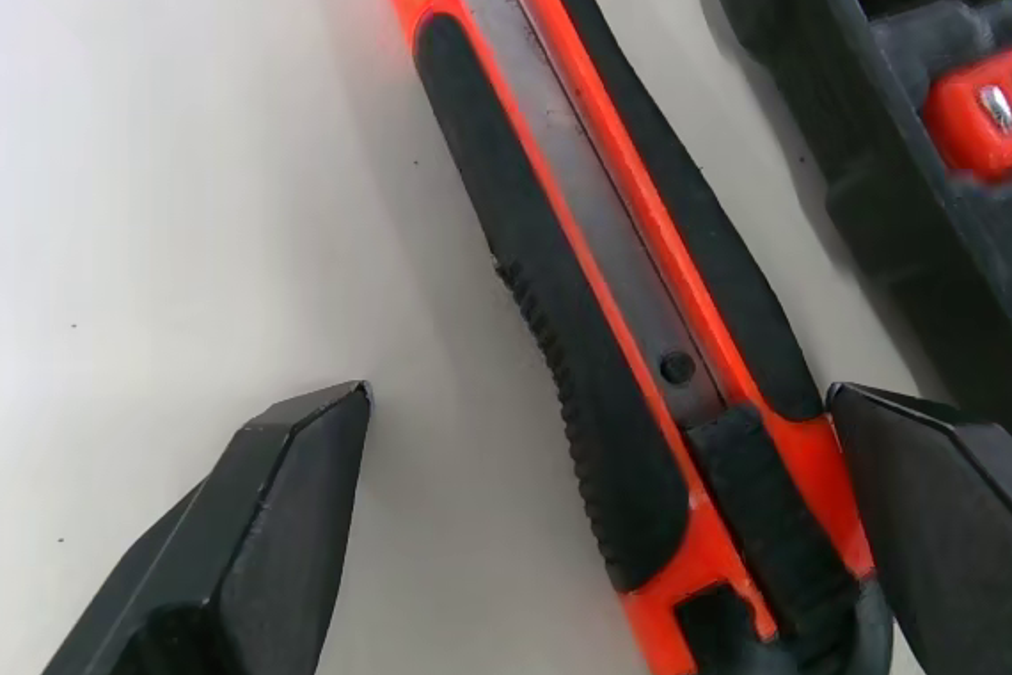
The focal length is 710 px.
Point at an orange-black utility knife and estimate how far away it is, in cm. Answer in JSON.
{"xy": [711, 469], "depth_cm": 9.1}
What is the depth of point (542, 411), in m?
0.104
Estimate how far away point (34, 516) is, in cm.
9.3
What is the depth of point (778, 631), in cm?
8.9
